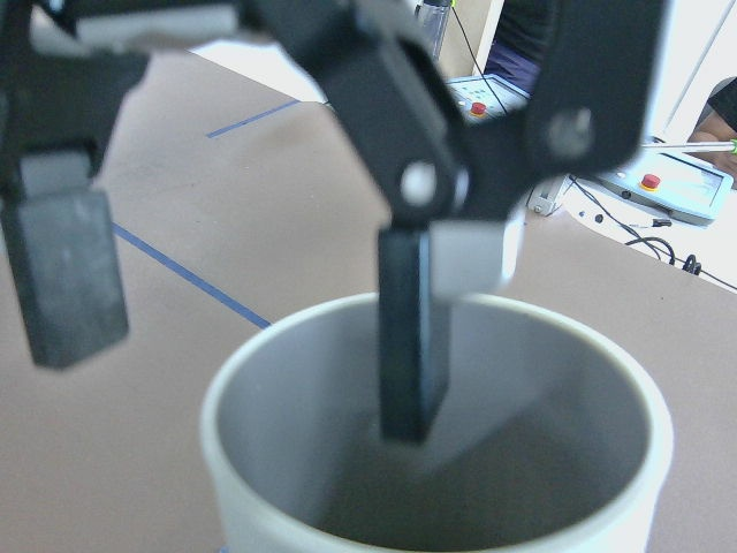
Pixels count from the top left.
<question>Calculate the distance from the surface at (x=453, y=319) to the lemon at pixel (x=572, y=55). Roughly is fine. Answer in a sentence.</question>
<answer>The camera can't see the lemon from here.</answer>
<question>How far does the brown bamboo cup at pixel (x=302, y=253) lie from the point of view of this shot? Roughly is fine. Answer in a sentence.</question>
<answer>I can't spot any brown bamboo cup.</answer>
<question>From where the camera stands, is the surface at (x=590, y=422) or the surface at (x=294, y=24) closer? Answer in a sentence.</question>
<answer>Between the surface at (x=590, y=422) and the surface at (x=294, y=24), the lens is nearest to the surface at (x=294, y=24).</answer>
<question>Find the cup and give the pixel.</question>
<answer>(x=461, y=497)</answer>
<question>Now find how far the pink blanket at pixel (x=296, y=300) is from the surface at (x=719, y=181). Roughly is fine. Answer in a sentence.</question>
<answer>I can't tell, because I don't see any pink blanket.</answer>
